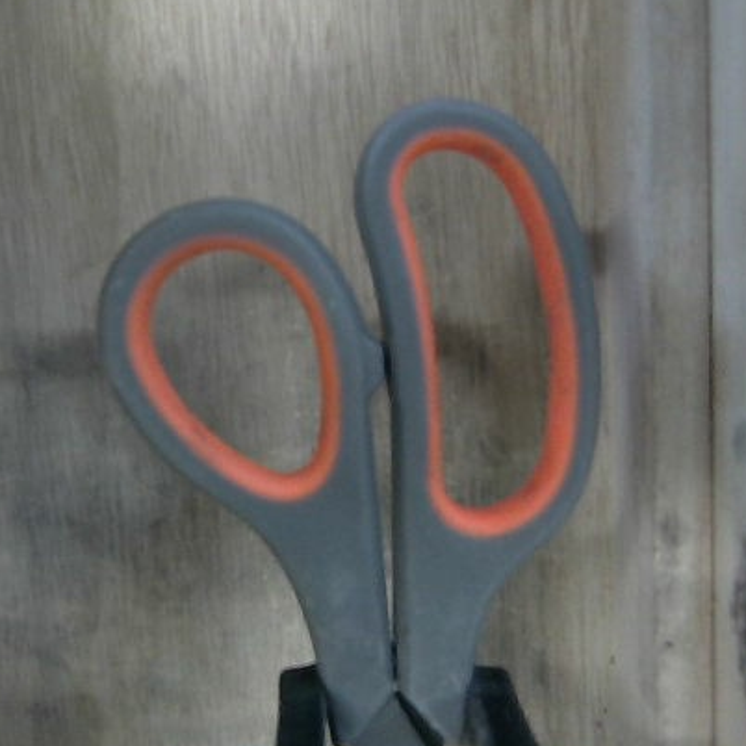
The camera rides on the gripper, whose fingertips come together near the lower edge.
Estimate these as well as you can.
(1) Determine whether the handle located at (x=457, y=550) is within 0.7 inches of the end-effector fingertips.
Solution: No.
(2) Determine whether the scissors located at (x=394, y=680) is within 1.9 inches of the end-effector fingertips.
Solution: Yes.
